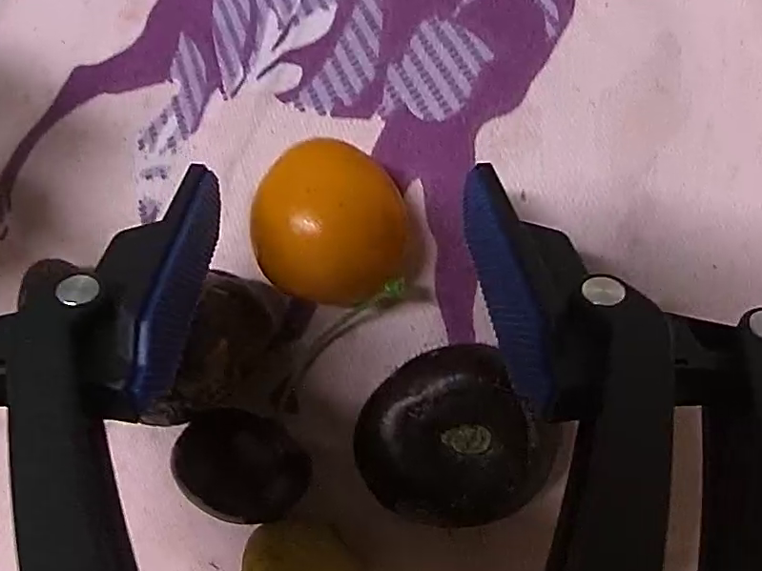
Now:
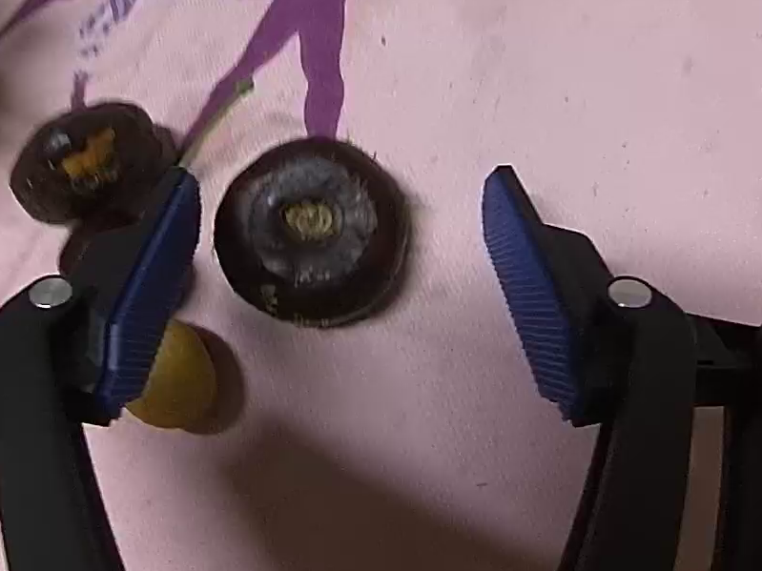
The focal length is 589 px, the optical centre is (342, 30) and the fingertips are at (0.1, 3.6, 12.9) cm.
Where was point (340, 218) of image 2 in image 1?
[498, 437]
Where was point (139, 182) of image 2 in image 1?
[254, 370]
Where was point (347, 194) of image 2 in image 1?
[509, 413]
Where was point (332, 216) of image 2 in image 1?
[490, 436]
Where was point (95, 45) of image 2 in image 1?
[161, 166]
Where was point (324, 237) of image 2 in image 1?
[481, 455]
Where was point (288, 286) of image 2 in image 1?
[439, 500]
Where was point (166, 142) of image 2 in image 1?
[270, 309]
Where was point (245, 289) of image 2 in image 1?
[390, 500]
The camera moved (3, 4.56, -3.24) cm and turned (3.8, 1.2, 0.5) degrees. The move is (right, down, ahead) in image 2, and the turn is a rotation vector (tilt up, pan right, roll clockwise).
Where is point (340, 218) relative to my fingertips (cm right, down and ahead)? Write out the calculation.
In image 1: (498, 437)
Lens distortion: too large to triangulate
Depth by eye ≈ 11.8 cm
Right of the camera = (x - centre x) * depth / focal length = (340 - 342) * 11.8 / 589 = 0.0 cm
Down from the camera = (y - centre y) * depth / focal length = (218 - 30) * 11.8 / 589 = 3.8 cm
From the fingertips = (right, down, depth) - fingertips = (0.0, 3.8, 11.8) - (0.1, 3.6, 12.9) = (-0.1, 0.2, -1.1) cm
Would the fingertips close on that exact spot? yes
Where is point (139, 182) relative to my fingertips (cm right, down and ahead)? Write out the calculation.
In image 1: (254, 370)
Lens distortion: too large to triangulate
Depth by eye ≈ 13.4 cm
Right of the camera ≈ -5.0 cm
Down from the camera ≈ 3.7 cm
From the fingertips = (right, down, depth) - fingertips = (-5.0, 3.7, 13.4) - (0.1, 3.6, 12.9) = (-5.1, 0.1, 0.5) cm
Would the fingertips close on that exact spot? no
